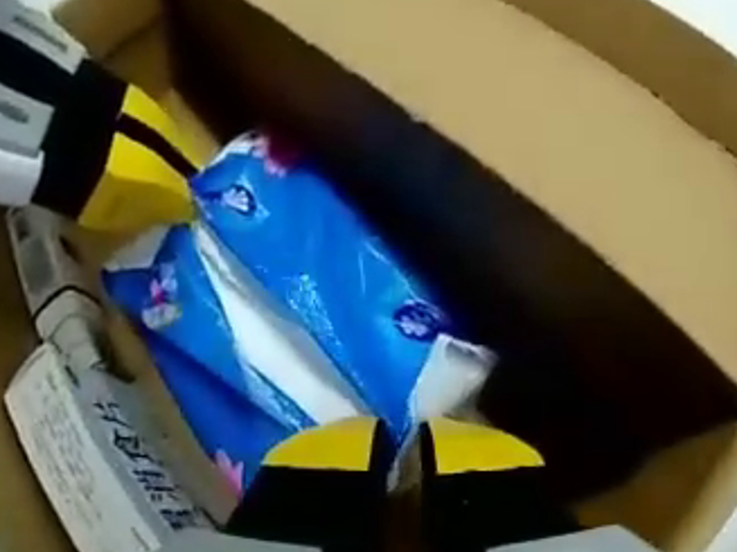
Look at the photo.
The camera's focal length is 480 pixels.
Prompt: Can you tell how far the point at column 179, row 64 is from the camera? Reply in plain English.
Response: 23.8cm from the camera.

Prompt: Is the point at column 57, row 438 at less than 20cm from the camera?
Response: Yes.

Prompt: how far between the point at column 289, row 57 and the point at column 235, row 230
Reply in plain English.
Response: It's about 5.9cm.

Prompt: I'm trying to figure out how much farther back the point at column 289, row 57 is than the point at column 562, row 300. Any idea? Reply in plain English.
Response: Around 3.2cm deeper.

